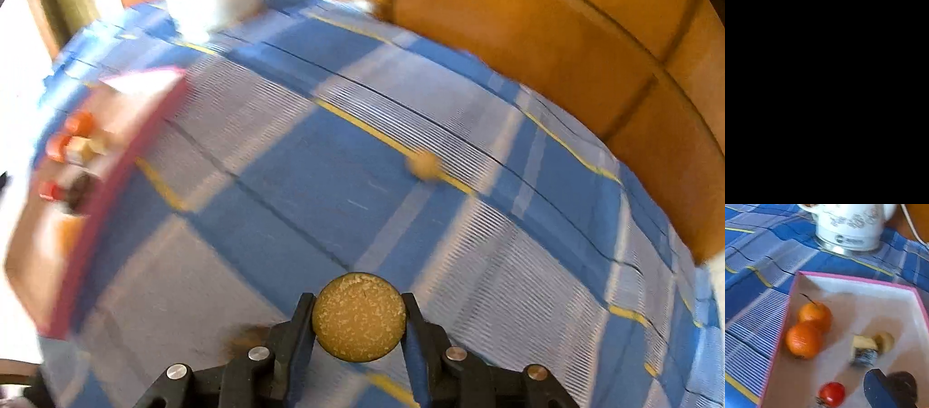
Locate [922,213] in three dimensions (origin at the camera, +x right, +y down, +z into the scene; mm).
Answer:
(274, -244, 479)

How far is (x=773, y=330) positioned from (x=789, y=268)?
145 millimetres

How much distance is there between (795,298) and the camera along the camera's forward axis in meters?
0.275

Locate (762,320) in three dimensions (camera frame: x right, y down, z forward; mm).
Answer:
(-83, 20, 258)

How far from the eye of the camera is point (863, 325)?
0.272 meters

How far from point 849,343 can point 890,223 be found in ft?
1.428

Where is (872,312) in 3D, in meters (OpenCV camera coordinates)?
(0.067, 0.009, 0.293)

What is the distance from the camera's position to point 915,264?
42.8 centimetres

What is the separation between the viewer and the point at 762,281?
0.311m

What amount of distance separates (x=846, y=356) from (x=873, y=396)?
0.433 ft

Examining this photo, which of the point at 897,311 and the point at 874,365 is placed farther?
the point at 897,311

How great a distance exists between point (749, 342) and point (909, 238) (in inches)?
20.26

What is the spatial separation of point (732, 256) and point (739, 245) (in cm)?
3.9

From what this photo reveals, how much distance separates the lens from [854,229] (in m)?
0.383

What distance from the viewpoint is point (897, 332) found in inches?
10.56

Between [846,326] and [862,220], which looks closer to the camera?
[846,326]

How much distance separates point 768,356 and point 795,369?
0.114ft

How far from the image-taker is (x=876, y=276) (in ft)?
1.213

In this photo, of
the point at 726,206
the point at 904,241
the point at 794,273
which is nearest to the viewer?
the point at 794,273

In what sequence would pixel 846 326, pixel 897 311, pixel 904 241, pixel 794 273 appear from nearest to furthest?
pixel 846 326, pixel 897 311, pixel 794 273, pixel 904 241

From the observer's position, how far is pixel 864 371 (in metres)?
0.219

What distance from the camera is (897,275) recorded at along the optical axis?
14.74 inches
